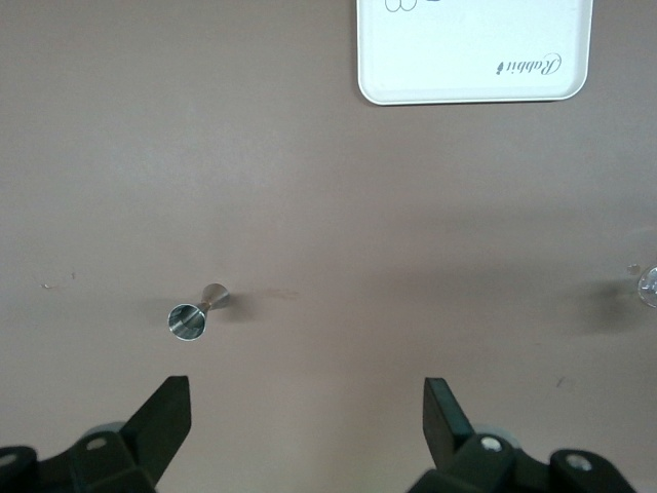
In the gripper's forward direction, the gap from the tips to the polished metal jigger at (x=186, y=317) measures 344 millimeters.
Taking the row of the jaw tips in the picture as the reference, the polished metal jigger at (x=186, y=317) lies above it.
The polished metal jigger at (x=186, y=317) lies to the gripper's left.
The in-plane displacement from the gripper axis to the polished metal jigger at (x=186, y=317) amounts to 178 millimeters to the left and 55 millimeters down.
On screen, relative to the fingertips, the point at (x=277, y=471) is lower.
